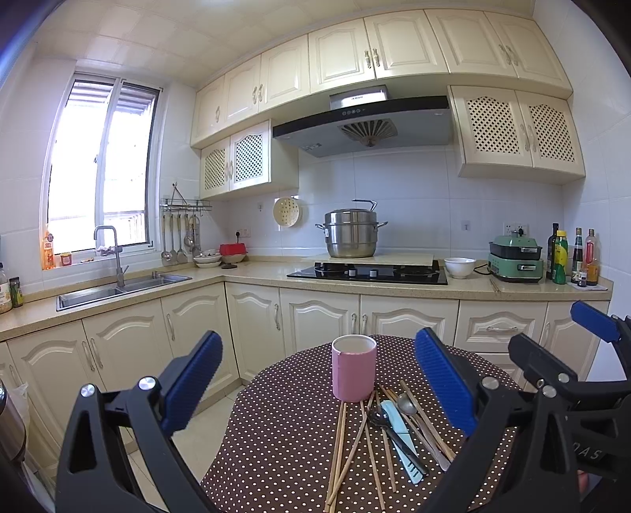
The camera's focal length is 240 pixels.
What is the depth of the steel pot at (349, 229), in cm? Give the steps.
Real span ≈ 29.2 cm
Opposite edges: (326, 245), (376, 220)
Span in the image = √((376 - 326)² + (245 - 220)²) = 56 px
Distance = focal length · real span / span in the image = 240 · 29.2 / 56 = 125.1 cm
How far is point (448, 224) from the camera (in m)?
1.279
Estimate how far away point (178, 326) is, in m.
1.062
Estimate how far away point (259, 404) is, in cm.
39.7
